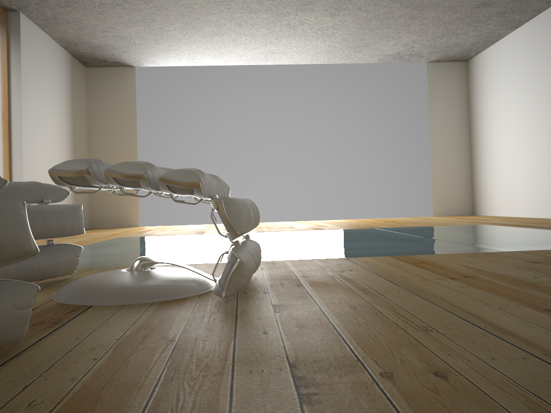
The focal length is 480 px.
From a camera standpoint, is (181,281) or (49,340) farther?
(181,281)

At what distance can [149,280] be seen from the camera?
1.48 m

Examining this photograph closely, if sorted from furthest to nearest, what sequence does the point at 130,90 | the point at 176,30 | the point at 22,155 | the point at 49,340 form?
the point at 130,90, the point at 176,30, the point at 22,155, the point at 49,340

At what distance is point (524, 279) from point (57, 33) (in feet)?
19.5

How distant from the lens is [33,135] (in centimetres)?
537

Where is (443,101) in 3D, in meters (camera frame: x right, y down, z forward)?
(2.67, -1.43, 7.56)

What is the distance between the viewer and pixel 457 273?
1.73m

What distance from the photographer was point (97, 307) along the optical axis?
1.34m

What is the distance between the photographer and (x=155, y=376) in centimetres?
78

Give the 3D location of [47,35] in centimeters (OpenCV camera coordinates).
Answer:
(-280, -192, 586)

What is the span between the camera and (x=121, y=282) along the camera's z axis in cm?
146

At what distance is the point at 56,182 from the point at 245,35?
511 centimetres

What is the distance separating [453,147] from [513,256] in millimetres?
5744

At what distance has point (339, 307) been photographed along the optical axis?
4.06 ft

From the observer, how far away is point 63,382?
0.76 meters

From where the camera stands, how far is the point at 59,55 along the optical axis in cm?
622

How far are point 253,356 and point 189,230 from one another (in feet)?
15.5

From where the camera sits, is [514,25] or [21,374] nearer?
[21,374]

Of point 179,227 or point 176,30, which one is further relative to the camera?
point 179,227

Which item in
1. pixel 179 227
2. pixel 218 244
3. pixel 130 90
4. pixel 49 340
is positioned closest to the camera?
pixel 49 340

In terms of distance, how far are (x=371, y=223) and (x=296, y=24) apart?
2595mm

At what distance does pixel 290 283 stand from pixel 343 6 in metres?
4.41

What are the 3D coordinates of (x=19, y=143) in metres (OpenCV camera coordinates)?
(-2.74, -0.52, 5.11)
